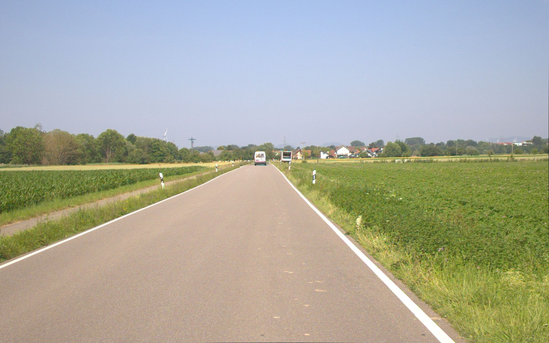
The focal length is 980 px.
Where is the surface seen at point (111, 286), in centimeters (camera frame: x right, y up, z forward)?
(-197, -144, 1198)

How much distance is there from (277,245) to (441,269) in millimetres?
5595

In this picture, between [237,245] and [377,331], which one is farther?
[237,245]

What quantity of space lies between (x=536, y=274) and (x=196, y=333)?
3.91 meters

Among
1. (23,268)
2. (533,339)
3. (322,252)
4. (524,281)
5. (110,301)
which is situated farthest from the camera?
(322,252)

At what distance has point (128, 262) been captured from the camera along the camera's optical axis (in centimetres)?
1480

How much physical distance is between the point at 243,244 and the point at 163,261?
116 inches

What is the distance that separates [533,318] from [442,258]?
4.40 m

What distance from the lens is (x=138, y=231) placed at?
21400 millimetres

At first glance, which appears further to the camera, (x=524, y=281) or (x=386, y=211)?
(x=386, y=211)

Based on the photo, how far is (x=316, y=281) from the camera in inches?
474

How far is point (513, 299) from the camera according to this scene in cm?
915

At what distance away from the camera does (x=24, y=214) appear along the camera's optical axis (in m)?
32.4

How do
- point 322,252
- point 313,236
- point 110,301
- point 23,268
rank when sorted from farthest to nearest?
1. point 313,236
2. point 322,252
3. point 23,268
4. point 110,301

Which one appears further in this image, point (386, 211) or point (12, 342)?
point (386, 211)

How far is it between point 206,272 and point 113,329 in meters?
4.20

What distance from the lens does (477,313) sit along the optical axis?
898 cm

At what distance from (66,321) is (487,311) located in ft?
13.2

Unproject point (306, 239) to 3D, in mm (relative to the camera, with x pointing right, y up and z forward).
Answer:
(632, -1334, 18404)

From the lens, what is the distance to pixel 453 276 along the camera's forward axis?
1117 cm

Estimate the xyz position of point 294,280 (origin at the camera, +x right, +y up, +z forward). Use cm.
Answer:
(27, -140, 1226)

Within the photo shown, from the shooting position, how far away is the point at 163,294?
11.0 metres

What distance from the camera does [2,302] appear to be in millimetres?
11072
